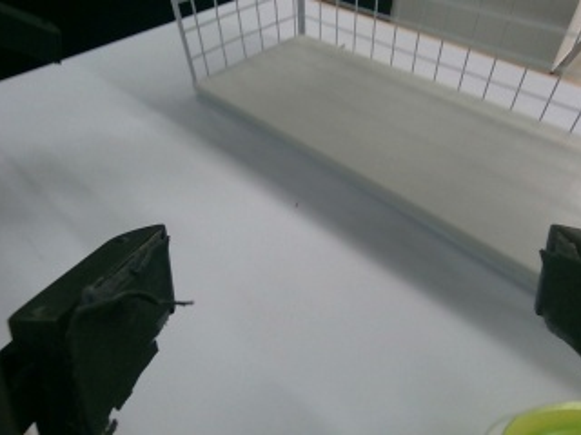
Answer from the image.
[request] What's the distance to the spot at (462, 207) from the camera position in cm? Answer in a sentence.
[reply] Looking through the camera, the spot at (462, 207) is about 25.4 cm away.
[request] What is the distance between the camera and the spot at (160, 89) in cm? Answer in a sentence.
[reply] The spot at (160, 89) has a depth from the camera of 42.1 cm.
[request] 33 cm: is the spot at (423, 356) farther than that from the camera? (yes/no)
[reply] no
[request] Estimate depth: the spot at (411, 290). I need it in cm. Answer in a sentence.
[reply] From the lens, the spot at (411, 290) is about 23.3 cm away.
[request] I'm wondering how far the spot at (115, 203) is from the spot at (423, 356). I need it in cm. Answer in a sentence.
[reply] The 3D distance between the spot at (423, 356) and the spot at (115, 203) comes to 24.3 cm.
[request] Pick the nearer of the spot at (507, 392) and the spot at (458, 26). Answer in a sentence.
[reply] For the spot at (507, 392) versus the spot at (458, 26), closer to the camera is the spot at (507, 392).
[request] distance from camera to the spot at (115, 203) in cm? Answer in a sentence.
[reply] As far as I can tell, the spot at (115, 203) is 30.8 cm from the camera.
